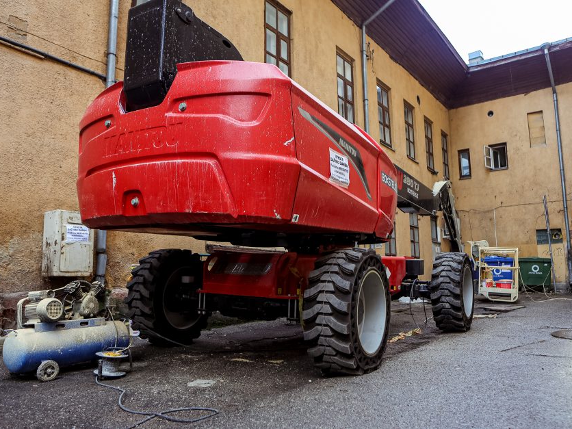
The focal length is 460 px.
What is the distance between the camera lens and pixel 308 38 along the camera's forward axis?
10260 mm

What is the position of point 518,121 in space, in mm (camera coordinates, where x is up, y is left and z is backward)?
(3545, -8878, -17570)

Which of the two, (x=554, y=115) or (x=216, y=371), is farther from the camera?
(x=554, y=115)

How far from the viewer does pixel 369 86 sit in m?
12.8

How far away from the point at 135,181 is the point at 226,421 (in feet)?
5.27

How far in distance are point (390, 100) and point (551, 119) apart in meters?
7.11

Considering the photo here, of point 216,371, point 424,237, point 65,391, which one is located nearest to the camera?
point 65,391

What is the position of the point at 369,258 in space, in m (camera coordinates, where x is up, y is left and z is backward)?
(-0.36, -0.68, -3.76)

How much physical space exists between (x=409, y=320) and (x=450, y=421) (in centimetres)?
517

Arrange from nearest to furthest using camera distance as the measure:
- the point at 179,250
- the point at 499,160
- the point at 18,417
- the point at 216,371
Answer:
the point at 18,417
the point at 216,371
the point at 179,250
the point at 499,160

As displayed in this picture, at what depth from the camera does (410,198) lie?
6232 mm

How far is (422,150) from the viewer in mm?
16125

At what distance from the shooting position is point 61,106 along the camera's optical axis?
558cm

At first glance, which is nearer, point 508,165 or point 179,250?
point 179,250

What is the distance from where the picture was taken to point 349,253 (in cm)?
358

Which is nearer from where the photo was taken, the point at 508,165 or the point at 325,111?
the point at 325,111

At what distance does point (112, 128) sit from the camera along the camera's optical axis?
128 inches

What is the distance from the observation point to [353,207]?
3850mm

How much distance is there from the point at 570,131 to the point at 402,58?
684 centimetres

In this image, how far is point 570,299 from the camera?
12.7 meters

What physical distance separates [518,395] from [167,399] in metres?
2.15

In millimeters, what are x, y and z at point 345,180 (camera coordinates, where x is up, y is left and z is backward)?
(273, -472, -3695)

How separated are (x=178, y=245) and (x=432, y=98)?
1390 centimetres
